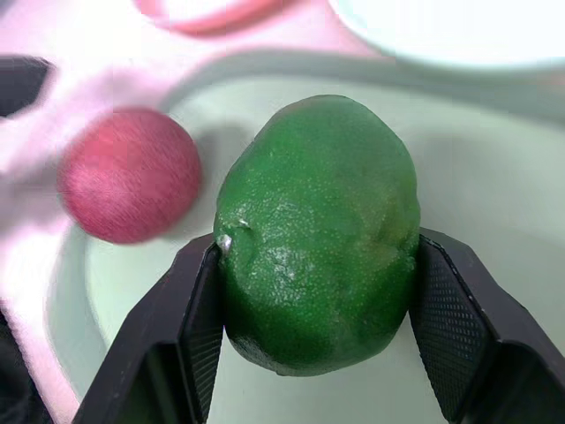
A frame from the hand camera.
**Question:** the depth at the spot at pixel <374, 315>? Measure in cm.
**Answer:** 7.4

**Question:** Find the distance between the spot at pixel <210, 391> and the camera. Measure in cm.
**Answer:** 7.2

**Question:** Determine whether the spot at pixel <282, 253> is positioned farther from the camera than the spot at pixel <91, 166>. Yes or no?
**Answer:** no

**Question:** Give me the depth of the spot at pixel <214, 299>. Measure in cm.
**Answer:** 7.7

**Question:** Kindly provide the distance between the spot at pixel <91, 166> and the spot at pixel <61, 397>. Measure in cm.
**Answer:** 11.4

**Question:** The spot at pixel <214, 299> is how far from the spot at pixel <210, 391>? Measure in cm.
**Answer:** 1.9

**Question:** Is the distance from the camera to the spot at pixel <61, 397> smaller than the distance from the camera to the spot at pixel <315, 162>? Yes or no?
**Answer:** no

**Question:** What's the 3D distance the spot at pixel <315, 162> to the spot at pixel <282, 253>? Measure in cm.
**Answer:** 2.1

